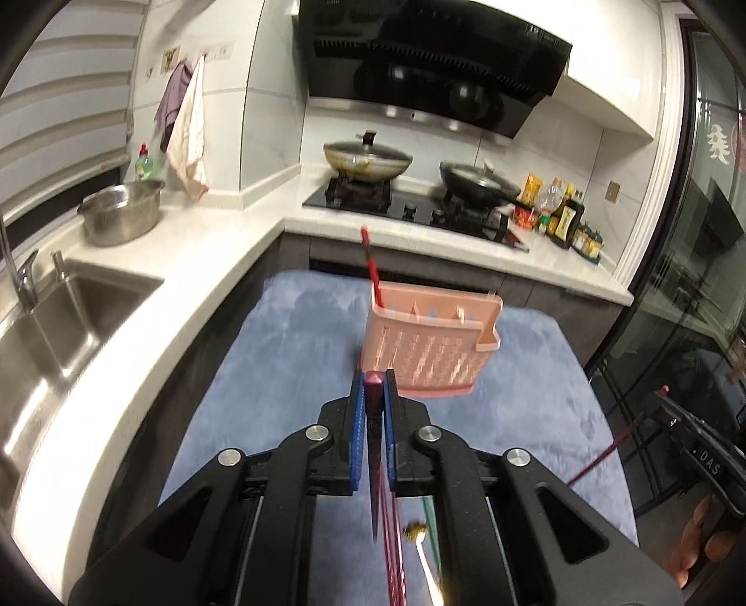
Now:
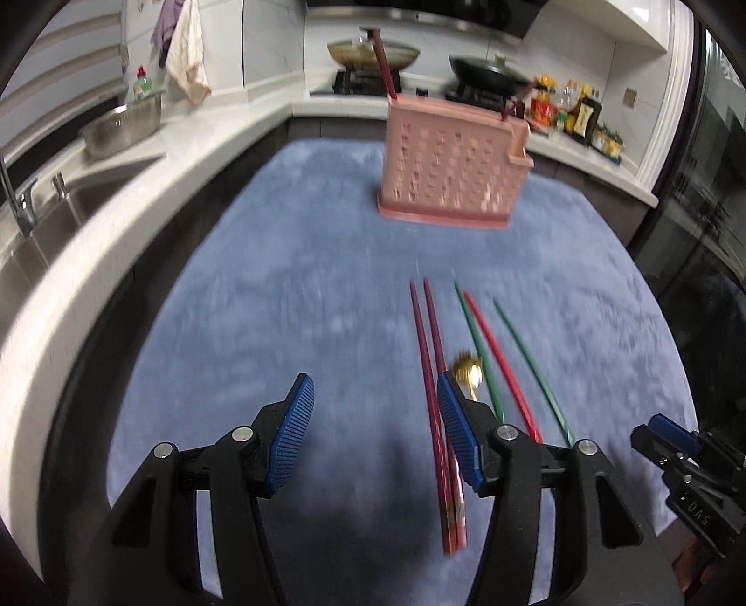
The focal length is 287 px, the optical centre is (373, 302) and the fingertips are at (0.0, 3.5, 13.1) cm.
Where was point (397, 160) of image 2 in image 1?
[376, 349]
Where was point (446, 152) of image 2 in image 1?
[419, 348]
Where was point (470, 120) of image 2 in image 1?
[442, 325]
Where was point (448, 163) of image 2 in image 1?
[420, 356]
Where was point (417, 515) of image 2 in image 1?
out of view
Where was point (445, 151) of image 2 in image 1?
[418, 348]
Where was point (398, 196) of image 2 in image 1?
[375, 375]
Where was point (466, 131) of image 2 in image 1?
[438, 333]
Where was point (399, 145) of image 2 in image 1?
[378, 340]
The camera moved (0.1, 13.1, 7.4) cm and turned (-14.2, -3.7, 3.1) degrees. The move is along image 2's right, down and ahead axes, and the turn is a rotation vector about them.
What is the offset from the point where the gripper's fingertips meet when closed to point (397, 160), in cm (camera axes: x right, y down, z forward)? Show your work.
Same point in image 1: (376, 349)
Lens distortion: too large to triangulate
Estimated depth ≈ 29.3 cm
Right of the camera ≈ 2.6 cm
Down from the camera ≈ -16.0 cm
From the fingertips = (right, down, depth) - fingertips = (2.6, -16.0, 29.3) - (0.0, 3.5, 13.1) = (2.6, -19.5, 16.2) cm
Between the fingers? no
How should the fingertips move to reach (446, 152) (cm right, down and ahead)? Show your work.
Same point in image 1: (419, 348)
Lens distortion: too large to triangulate
Estimated depth ≈ 27.8 cm
Right of the camera ≈ 8.0 cm
Down from the camera ≈ -16.5 cm
From the fingertips = (right, down, depth) - fingertips = (8.0, -16.5, 27.8) - (0.0, 3.5, 13.1) = (8.0, -20.0, 14.7) cm
Between the fingers? no
